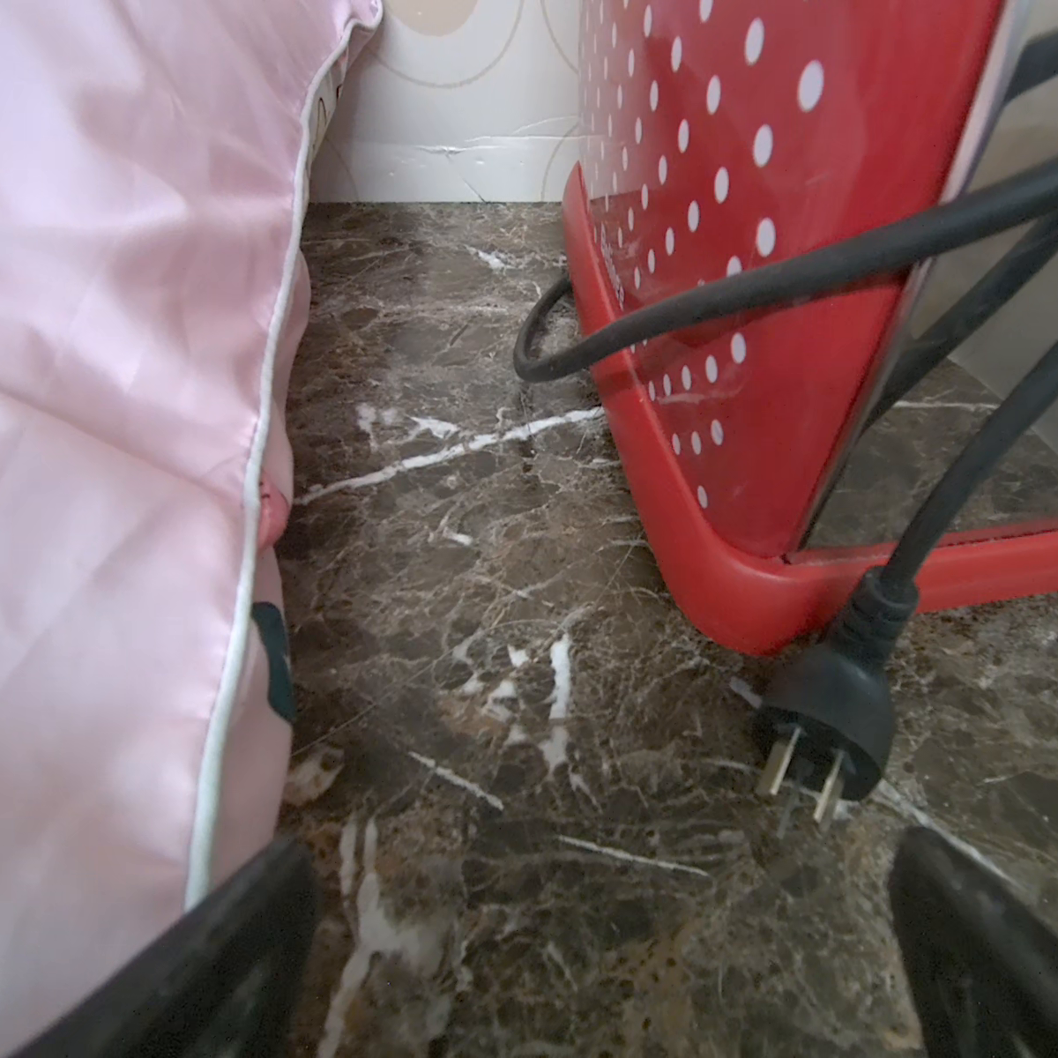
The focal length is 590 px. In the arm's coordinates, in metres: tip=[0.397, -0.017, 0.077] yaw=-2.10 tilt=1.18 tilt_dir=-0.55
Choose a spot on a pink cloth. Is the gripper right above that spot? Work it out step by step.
Pink cloth: pixel (33, 170)
Where the gripper would land: (589, 934)
Gap right in the picture ≈ -0.135 m
Gap up in the picture ≈ 0.122 m
Picture right, in the arm's axes = (cos(yaw), sin(yaw)) = (cos(-2.10), sin(-2.10)) = (-0.505, -0.863)
Picture up, in the arm's axes = (-sin(yaw), cos(yaw)) = (0.863, -0.505)
Move = gap right × picture right + gap up × picture up = -0.135 × (-0.505, -0.863) + 0.122 × (0.863, -0.505) = (0.173, 0.055) m
Goal = tip + move = (0.397, -0.017) + (0.173, 0.055) = (0.570, 0.038) m
Length of the move = √(0.173² + 0.055²) = 0.182 m
Lined up (within 0.02 m)? 0.182 ≥ 0.02, so no
